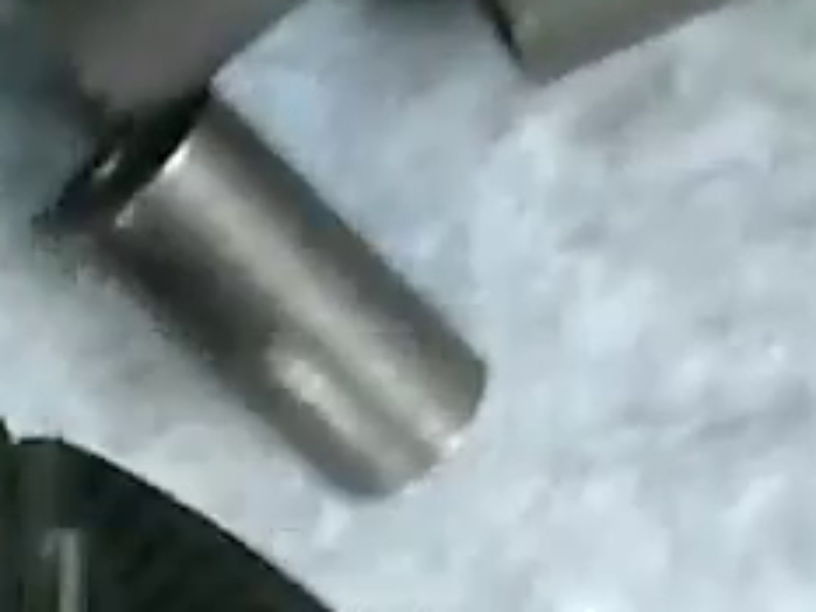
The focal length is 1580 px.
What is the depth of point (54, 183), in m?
0.13
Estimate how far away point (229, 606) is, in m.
0.10
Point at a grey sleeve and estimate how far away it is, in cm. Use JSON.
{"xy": [292, 278], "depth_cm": 12.0}
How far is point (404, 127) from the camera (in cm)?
13.3
